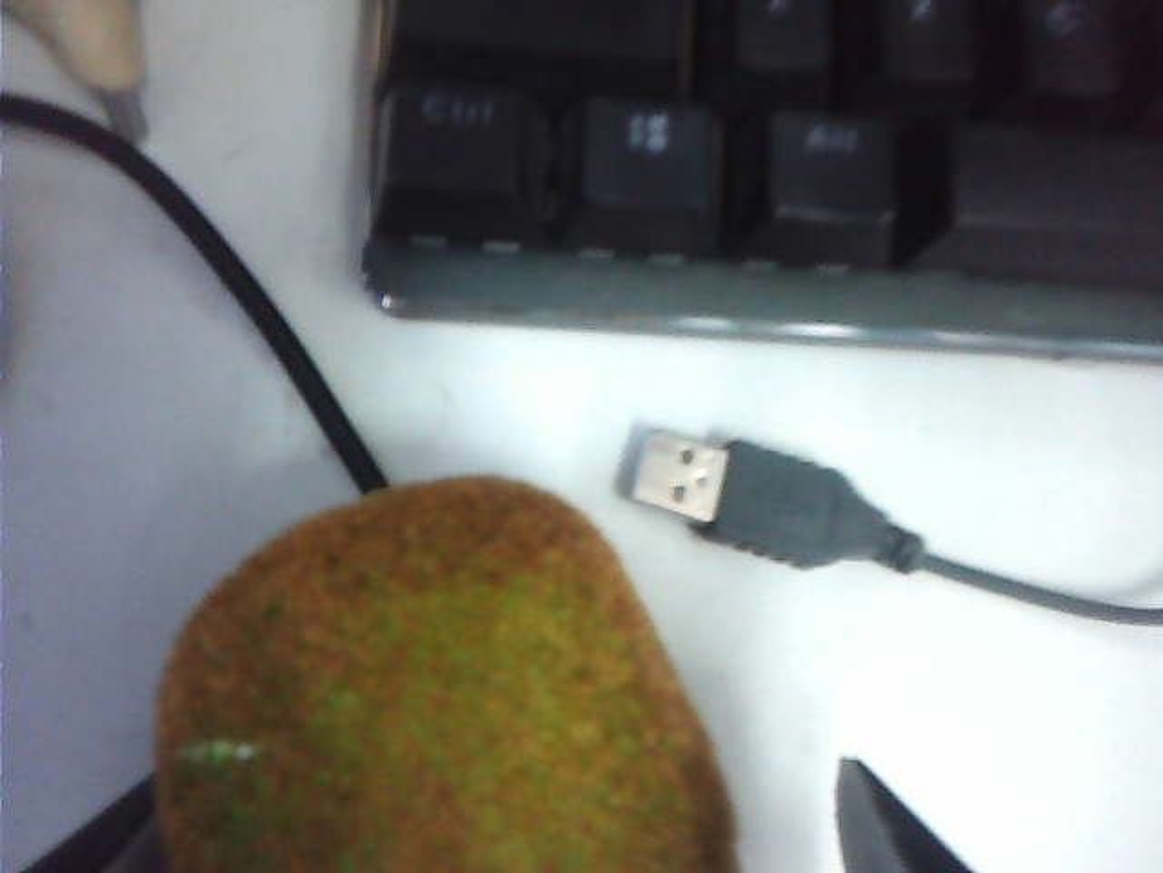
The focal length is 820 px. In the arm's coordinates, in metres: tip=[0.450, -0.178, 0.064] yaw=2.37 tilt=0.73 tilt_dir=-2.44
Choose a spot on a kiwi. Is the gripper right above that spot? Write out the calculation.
Kiwi: at (438, 682)
Going straight down, the gripper lands at: (516, 769)
Offset right in the picture ≈ -0.008 m
Offset up in the picture ≈ 0.010 m
Picture right, in the arm's axes = (cos(yaw), sin(yaw)) = (cos(2.37), sin(2.37)) = (-0.717, 0.697)
Picture up, in the arm's axes = (-sin(yaw), cos(yaw)) = (-0.697, -0.717)
Move = offset right · picture right + offset up · picture up = -0.008 · (-0.717, 0.697) + 0.010 · (-0.697, -0.717) = (-0.001, -0.013) m
Target = tip + move = (0.450, -0.178) + (-0.001, -0.013) = (0.449, -0.191) m
Distance to move = √((-0.001)² + (-0.013)²) = 0.013 m
Lined up (within 0.02 m)? 0.013 < 0.02, so yes
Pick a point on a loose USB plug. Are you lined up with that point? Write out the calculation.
Loose USB plug: at (727, 493)
Going straight down, the gripper lands at: (516, 769)
Offset right in the picture ≈ 0.030 m
Offset up in the picture ≈ 0.035 m
Picture right, in the arm's axes = (cos(yaw), sin(yaw)) = (cos(2.37), sin(2.37)) = (-0.717, 0.697)
Picture up, in the arm's axes = (-sin(yaw), cos(yaw)) = (-0.697, -0.717)
Move = offset right · picture right + offset up · picture up = 0.030 · (-0.717, 0.697) + 0.035 · (-0.697, -0.717) = (-0.046, -0.004) m
Target = tip + move = (0.450, -0.178) + (-0.046, -0.004) = (0.404, -0.182) m
Distance to move = √((-0.046)² + (-0.004)²) = 0.046 m
Lined up (within 0.02 m)? 0.046 ≥ 0.02, so no
